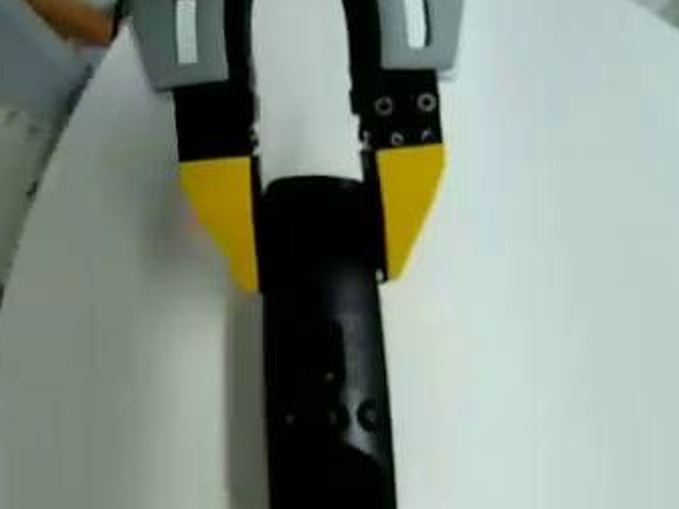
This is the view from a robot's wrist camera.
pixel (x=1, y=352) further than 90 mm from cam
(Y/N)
Y
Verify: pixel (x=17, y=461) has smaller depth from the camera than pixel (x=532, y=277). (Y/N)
Y
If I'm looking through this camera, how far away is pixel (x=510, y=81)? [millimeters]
280 mm
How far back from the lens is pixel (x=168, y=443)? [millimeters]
138 mm
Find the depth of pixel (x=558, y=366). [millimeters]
174 mm
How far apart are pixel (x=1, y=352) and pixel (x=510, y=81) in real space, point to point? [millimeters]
348 mm
